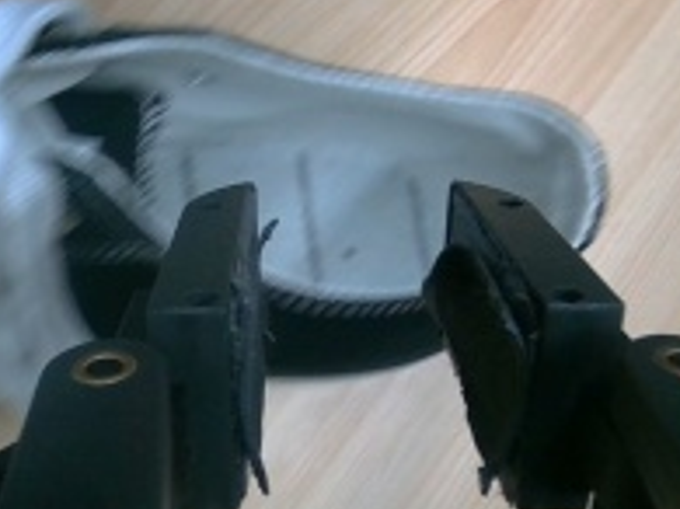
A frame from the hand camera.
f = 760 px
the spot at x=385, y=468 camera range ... 207 millimeters
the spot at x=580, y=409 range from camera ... 81 millimeters
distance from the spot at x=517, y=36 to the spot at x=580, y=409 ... 182 millimeters
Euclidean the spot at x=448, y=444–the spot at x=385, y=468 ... 20 millimeters
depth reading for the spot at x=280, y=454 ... 198 millimeters
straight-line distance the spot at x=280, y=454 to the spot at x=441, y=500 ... 48 millimeters
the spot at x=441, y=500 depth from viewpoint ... 211 millimeters
